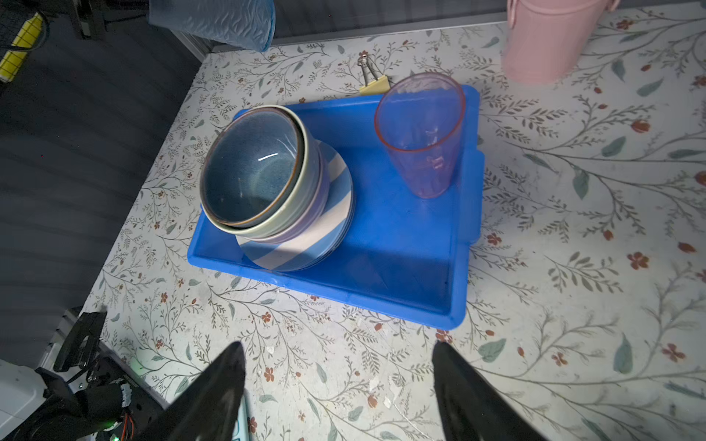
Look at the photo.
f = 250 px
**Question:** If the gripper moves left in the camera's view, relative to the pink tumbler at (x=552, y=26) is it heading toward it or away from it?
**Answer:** away from it

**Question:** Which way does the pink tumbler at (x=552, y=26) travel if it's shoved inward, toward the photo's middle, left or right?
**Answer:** left

